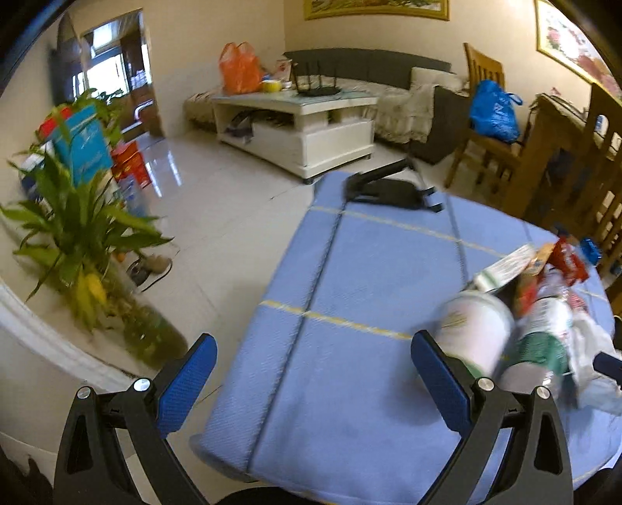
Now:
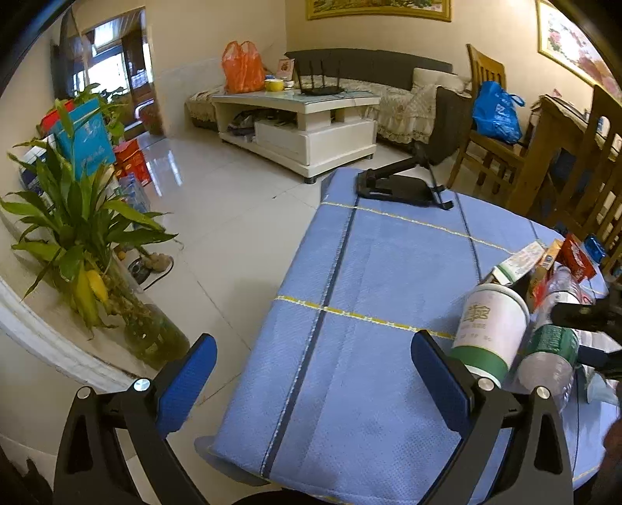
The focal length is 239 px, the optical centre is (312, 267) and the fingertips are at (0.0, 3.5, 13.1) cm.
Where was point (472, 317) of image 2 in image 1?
[449, 325]
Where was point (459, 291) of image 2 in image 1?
[443, 296]
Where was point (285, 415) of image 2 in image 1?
[266, 415]
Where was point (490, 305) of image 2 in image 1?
[467, 314]
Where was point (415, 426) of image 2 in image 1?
[390, 430]
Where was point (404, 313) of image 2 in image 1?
[386, 318]
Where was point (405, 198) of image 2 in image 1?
[393, 202]
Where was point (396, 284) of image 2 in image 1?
[379, 289]
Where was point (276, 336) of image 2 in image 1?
[259, 340]
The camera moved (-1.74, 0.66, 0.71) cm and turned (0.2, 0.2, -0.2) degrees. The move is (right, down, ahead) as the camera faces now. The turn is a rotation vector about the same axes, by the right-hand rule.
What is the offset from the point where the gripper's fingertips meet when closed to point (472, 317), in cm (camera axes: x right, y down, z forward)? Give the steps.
In image 1: (449, 325)
Lens distortion: too large to triangulate
Depth: about 14.5 cm
Right of the camera: about 11.8 cm
Down from the camera: about 3.7 cm
Offset = (right, down, depth) - fingertips = (11.8, 3.7, 14.5) - (0.0, 3.5, 13.1) = (11.8, 0.2, 1.4) cm
Between the fingers? no
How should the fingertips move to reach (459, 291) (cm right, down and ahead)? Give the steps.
In image 1: (443, 296)
Lens distortion: too large to triangulate
Depth: about 21.6 cm
Right of the camera: about 15.5 cm
Down from the camera: about 2.5 cm
Offset = (right, down, depth) - fingertips = (15.5, 2.5, 21.6) - (0.0, 3.5, 13.1) = (15.5, -1.0, 8.5) cm
Between the fingers? no
